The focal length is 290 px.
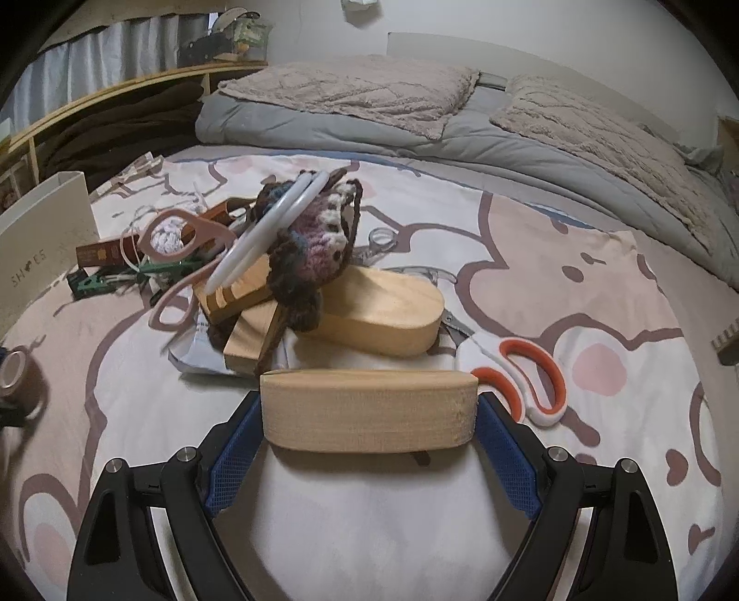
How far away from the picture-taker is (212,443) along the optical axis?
0.241 feet

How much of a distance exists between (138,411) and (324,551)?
0.11m

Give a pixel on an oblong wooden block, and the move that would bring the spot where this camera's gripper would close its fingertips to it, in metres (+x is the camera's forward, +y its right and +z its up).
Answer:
(370, 409), offset (-0.036, -0.002, 0.006)

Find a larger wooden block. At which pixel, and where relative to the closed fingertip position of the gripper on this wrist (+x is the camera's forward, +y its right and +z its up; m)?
(388,319), offset (0.006, 0.007, 0.036)

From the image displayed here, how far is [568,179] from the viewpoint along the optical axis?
1.459 feet

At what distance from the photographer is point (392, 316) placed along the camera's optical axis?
13.7 cm

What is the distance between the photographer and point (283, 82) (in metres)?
0.56

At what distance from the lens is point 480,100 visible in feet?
1.95

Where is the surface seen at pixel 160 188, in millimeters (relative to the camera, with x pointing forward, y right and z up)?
(372, -385, 236)

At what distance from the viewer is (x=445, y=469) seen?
9.9cm

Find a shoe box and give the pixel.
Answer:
(42, 245)

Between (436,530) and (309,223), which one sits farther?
(309,223)

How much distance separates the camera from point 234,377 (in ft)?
0.41

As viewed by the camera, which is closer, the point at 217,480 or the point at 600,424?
the point at 217,480

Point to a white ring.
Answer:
[263, 228]

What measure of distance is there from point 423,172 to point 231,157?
1.056ft

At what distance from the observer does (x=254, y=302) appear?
0.451 feet

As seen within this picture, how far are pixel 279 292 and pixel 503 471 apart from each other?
11.0 cm

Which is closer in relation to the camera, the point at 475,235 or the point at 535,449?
the point at 535,449

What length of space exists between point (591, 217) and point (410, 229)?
41.9cm

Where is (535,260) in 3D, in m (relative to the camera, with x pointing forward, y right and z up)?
(0.227, 0.149, 0.053)
